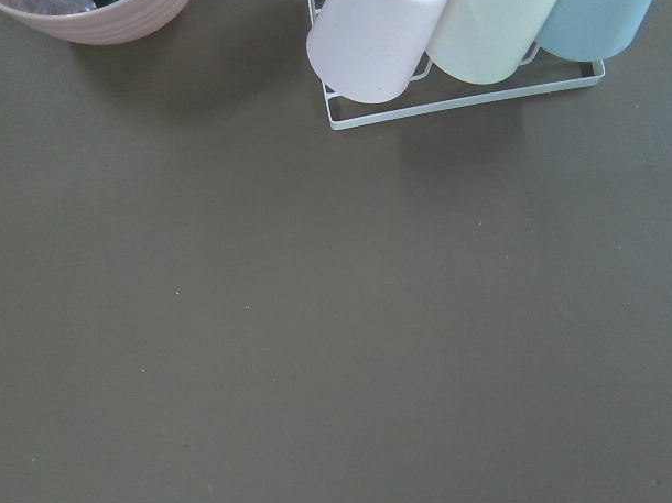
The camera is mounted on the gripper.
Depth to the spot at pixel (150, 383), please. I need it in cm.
40.1
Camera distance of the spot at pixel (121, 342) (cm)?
40.7
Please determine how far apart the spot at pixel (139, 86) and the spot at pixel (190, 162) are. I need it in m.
0.084
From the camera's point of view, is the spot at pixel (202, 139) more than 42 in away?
No.
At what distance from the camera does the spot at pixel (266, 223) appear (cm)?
41.9
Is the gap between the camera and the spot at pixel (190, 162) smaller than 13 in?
No.
